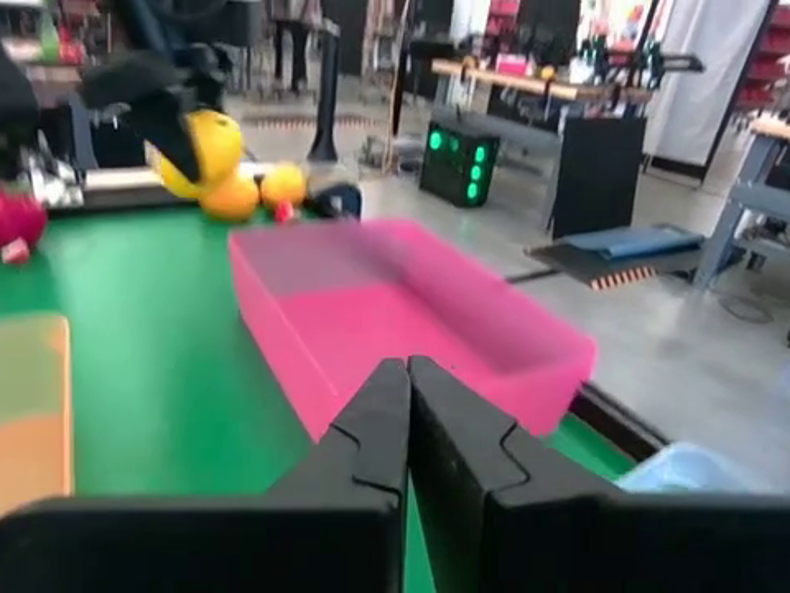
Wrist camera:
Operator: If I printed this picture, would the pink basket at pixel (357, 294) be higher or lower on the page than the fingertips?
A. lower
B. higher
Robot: B
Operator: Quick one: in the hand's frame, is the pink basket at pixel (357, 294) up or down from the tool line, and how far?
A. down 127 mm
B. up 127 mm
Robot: A
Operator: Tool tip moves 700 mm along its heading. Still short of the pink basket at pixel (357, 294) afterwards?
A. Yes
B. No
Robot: B
